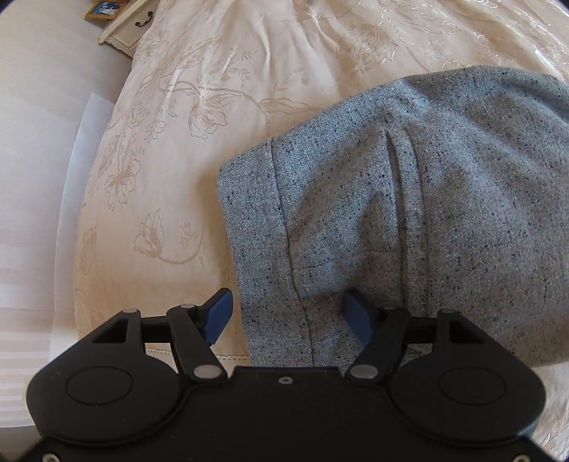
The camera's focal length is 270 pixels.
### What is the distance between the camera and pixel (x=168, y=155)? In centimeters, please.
around 21.9 cm

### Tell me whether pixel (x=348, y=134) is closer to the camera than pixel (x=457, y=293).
no

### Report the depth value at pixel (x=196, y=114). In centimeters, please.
around 21.6 cm

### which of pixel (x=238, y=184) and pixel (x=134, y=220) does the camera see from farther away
pixel (x=134, y=220)

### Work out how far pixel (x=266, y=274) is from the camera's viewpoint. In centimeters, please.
around 14.0 cm

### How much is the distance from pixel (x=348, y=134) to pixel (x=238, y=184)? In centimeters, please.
around 6.6 cm

